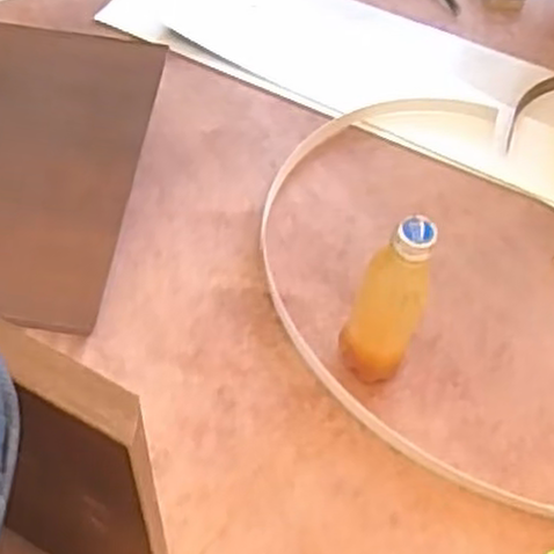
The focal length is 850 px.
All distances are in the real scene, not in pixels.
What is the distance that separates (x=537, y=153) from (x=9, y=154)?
0.556m

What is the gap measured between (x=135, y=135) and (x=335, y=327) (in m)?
0.268

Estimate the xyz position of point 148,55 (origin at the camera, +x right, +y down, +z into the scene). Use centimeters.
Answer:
(-13.2, -22.9, 86.6)

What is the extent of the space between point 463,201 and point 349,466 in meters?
0.318

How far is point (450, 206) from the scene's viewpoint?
2.895ft

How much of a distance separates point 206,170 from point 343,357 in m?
0.273

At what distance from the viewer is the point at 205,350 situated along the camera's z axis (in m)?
0.779

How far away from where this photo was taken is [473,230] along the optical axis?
871 mm

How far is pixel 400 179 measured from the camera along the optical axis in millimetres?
915

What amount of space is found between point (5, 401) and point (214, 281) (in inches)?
18.59

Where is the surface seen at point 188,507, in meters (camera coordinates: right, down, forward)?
(-0.072, 0.184, 0.697)

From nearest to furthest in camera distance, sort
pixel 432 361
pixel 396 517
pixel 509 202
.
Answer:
pixel 396 517 < pixel 432 361 < pixel 509 202

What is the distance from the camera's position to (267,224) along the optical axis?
0.877 metres

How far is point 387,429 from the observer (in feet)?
2.439

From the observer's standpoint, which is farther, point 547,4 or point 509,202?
point 547,4

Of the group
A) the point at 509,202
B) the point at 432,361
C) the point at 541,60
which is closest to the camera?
the point at 432,361

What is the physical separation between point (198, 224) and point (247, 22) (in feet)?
1.021

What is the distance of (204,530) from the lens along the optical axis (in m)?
0.688

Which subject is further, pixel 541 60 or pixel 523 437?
pixel 541 60

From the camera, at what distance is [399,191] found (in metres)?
0.904

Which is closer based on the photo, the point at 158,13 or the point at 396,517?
the point at 396,517

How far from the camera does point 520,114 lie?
965 mm

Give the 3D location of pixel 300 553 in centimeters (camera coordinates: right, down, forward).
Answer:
(1.8, 21.6, 68.4)
